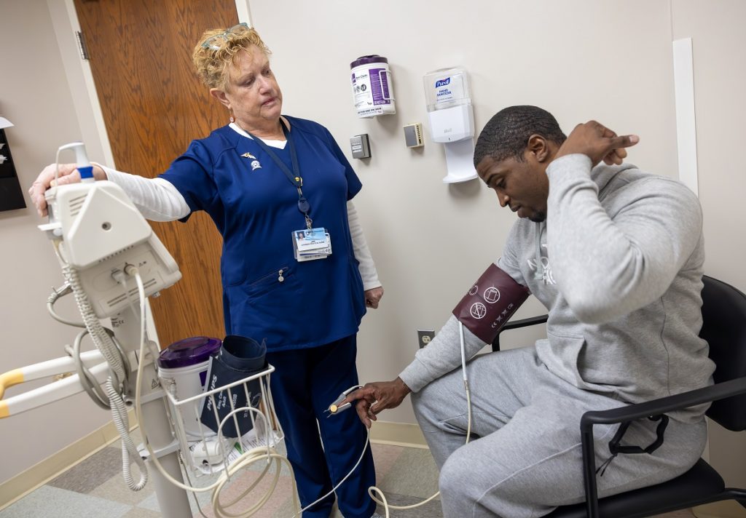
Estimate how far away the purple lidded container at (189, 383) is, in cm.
88.9
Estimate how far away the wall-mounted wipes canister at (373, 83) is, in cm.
174.9
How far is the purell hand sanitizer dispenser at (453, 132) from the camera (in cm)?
168.2
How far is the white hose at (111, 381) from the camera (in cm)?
80.1
